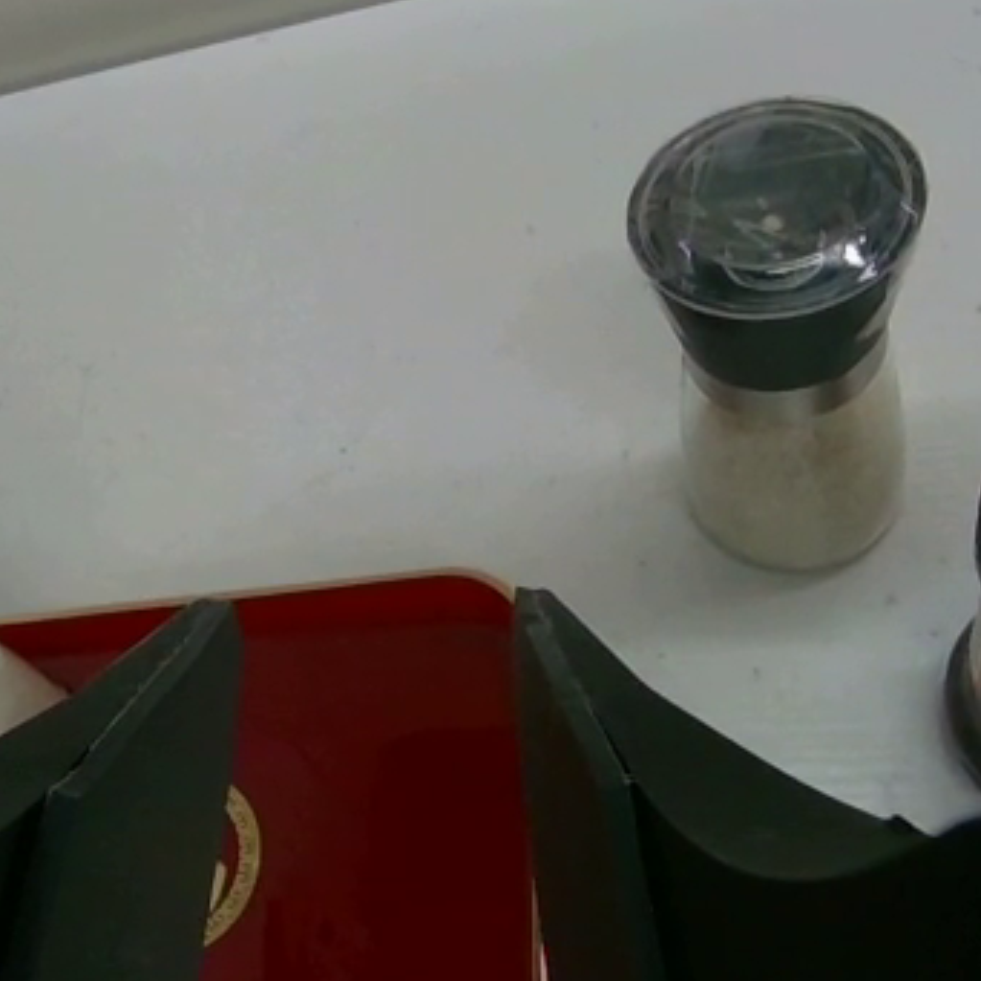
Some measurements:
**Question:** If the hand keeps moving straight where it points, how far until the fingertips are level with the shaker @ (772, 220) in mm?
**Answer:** 114

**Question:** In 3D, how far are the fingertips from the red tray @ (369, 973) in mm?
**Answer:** 204

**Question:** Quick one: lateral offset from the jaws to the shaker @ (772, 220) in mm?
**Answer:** right: 82

